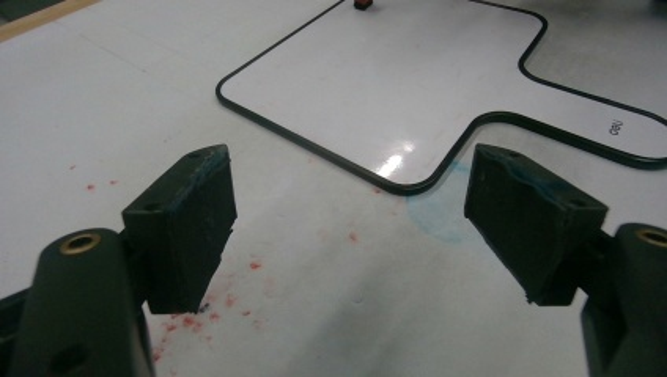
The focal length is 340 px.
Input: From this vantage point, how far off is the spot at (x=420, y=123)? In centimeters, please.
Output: About 19.6 centimeters.
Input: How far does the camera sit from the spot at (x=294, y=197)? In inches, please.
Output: About 6.8 inches.
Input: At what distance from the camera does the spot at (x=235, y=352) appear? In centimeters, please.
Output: About 13.0 centimeters.
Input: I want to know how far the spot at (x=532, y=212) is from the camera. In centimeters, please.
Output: About 8.1 centimeters.
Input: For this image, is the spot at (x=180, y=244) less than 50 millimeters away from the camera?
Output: No.
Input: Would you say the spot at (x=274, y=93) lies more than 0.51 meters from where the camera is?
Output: No.
